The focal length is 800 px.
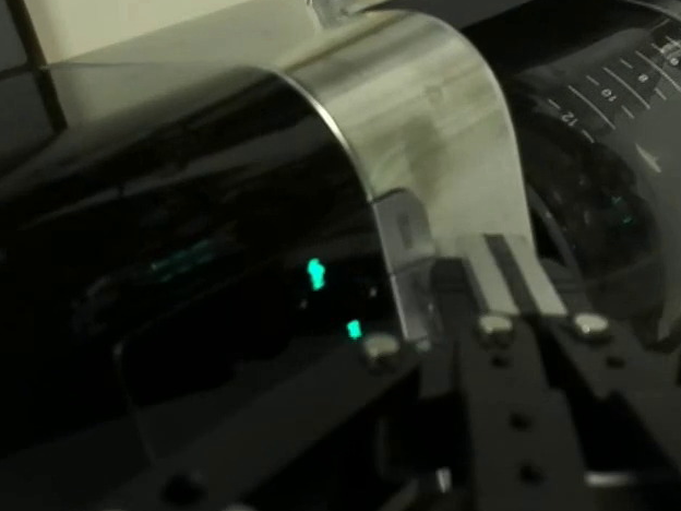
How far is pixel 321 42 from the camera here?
0.182 metres

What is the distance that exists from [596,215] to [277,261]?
0.144 metres

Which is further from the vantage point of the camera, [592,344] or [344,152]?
[344,152]

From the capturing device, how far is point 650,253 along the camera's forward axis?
0.859 ft

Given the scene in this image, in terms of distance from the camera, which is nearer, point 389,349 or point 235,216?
point 389,349

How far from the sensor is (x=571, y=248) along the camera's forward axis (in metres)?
0.254

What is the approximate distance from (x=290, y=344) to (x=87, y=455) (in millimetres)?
41

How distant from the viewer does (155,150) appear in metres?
0.149

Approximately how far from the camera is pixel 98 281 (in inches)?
5.33

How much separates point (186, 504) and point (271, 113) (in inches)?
3.39

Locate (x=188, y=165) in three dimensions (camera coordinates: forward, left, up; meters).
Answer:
(0.148, 0.028, 0.017)

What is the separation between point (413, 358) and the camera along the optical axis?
121 mm

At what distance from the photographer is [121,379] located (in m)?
0.137

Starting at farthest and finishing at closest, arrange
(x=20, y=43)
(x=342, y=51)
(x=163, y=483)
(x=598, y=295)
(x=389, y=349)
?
1. (x=20, y=43)
2. (x=598, y=295)
3. (x=342, y=51)
4. (x=389, y=349)
5. (x=163, y=483)

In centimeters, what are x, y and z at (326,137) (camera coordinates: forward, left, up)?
(15.8, 0.3, 2.4)

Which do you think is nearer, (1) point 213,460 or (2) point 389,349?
(1) point 213,460

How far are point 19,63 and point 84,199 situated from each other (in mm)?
406

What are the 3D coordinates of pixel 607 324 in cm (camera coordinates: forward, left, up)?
(13.1, -4.4, -1.1)

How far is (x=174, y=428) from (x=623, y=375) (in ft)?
0.248

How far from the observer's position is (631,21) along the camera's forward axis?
300 millimetres

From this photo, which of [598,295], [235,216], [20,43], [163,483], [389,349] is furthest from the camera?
[20,43]

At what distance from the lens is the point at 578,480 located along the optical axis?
0.090 m

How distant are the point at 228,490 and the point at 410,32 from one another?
4.81 inches
